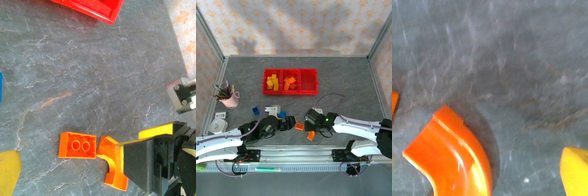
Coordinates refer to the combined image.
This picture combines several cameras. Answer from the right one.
Input: I need to know whether the orange arch lego near (x=454, y=165) is less than 20 millimetres from the hand's fingertips.
Output: no
